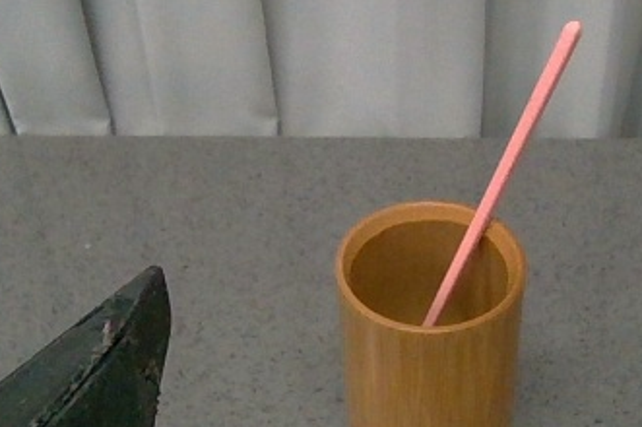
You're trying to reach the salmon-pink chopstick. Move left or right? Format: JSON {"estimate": "right"}
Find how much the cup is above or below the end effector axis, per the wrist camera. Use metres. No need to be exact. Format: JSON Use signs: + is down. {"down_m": 0.18}
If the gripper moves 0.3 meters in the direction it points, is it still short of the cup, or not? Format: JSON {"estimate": false}
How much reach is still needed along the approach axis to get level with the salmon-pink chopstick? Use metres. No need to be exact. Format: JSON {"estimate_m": 0.22}
